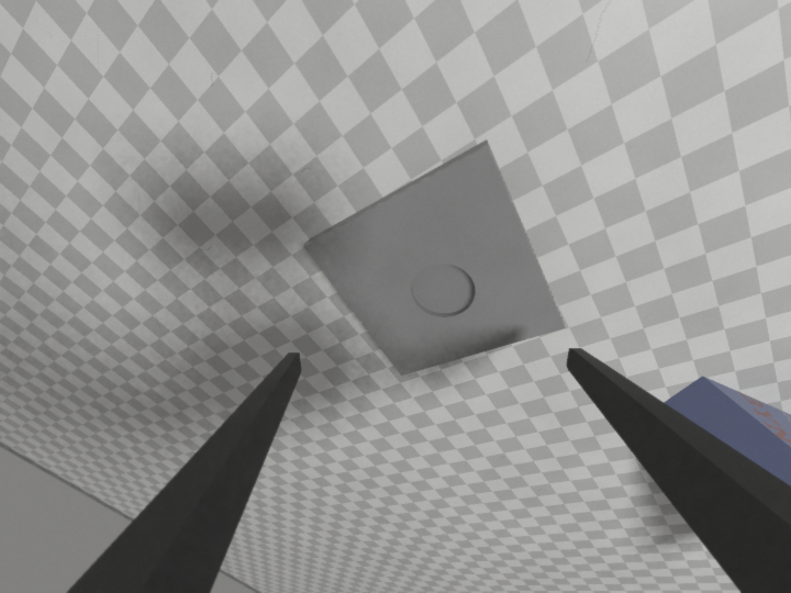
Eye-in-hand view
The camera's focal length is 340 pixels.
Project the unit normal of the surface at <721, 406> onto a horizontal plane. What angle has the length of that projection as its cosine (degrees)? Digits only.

42

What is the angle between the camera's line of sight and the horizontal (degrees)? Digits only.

54

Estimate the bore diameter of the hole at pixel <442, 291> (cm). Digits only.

2.8

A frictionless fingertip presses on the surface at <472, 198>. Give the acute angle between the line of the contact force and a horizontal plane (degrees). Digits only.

90

